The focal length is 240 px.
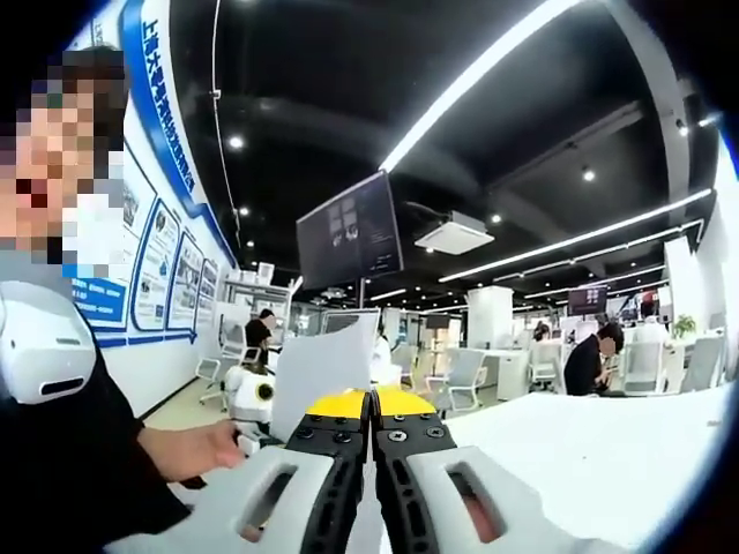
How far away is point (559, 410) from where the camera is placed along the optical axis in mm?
597

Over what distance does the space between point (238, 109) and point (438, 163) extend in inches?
88.50

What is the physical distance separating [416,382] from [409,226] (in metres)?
2.413

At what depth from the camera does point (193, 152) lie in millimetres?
1759

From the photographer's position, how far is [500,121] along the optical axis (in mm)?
1715

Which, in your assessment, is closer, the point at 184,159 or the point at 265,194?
the point at 184,159

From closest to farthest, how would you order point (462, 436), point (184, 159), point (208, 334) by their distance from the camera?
point (462, 436)
point (184, 159)
point (208, 334)

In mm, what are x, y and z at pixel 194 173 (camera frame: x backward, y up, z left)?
(-1947, 1155, 1904)

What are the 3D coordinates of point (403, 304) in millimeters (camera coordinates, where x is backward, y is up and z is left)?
(-5409, -550, -761)

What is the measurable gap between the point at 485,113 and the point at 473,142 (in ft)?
1.305

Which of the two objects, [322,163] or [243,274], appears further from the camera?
[243,274]

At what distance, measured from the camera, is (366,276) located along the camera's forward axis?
33.53 inches

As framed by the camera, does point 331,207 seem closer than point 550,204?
Yes

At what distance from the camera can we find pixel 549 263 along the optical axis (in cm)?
426.9

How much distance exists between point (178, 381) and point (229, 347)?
109.3 cm

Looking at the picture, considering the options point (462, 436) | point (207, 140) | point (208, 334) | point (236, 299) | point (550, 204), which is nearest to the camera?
point (462, 436)

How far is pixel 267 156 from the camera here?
2.442 m

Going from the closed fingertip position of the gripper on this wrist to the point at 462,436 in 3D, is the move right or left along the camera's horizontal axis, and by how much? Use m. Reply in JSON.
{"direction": "right", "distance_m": 0.256}

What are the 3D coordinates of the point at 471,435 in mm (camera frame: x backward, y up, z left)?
(-556, -455, -297)

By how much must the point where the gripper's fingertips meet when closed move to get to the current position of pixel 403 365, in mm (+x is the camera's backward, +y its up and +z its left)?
(-2715, -999, -406)

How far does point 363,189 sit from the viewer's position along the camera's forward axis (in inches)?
33.13

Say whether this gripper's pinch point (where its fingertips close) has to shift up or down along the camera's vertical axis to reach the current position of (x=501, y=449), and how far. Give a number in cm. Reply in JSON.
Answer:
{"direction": "down", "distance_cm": 37.4}

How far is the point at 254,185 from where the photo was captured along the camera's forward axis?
297.0 cm

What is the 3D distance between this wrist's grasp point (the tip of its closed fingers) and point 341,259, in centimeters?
83.5

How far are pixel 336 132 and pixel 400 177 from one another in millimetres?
989

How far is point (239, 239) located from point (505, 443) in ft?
17.789

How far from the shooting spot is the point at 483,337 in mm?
5073
